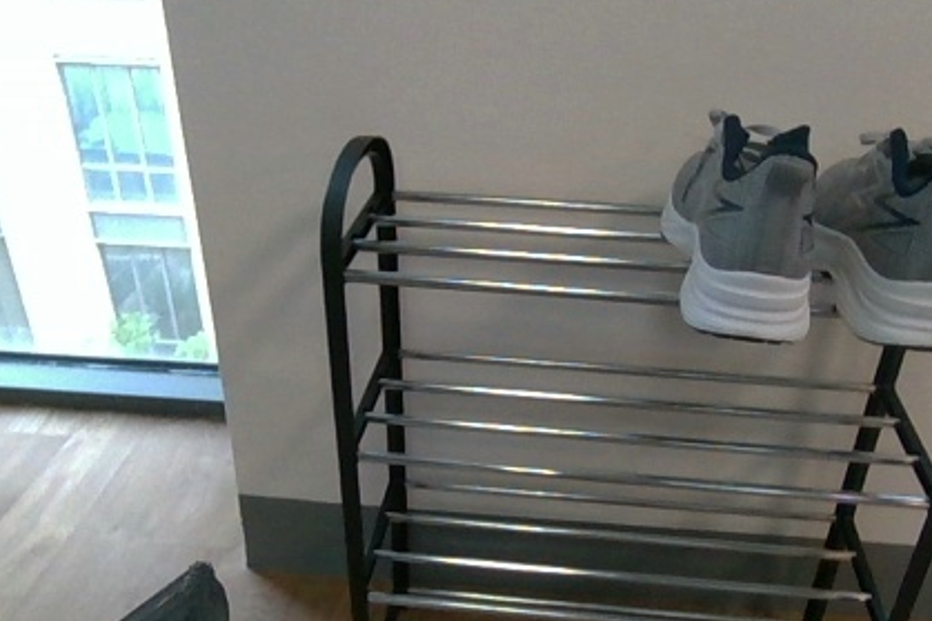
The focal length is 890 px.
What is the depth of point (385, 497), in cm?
93.0
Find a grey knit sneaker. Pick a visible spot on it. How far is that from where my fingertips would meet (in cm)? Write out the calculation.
Where the fingertips would meet: at (577, 595), depth ≈ 10.2 cm
Grey knit sneaker: at (904, 208), depth ≈ 53.9 cm
Ahead = object depth − fingertip depth = 53.9 − 10.2 = 43.7 cm
Right of the fingertips ≈ 23.8 cm
Down from the fingertips ≈ -14.3 cm
Distance = √(ahead² + right² + down²) = √(43.7² + 23.8² + (-14.3)²) = 51.8 cm
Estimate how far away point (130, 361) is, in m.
1.50
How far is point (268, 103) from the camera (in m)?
0.75
